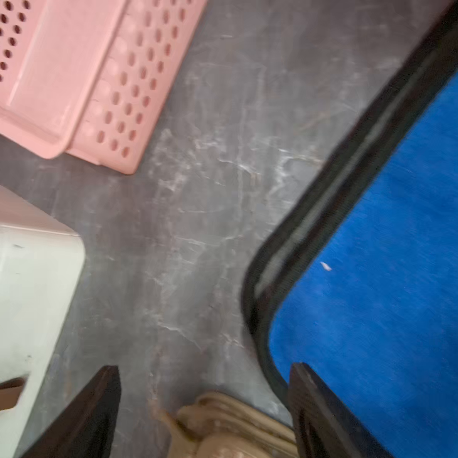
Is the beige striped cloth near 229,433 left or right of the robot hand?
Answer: right
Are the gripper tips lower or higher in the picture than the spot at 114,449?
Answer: higher
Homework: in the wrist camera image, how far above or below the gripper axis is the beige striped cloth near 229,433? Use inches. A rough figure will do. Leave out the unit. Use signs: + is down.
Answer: 4
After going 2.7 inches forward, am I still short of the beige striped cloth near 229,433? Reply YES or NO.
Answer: NO
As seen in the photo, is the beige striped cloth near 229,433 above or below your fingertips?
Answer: below
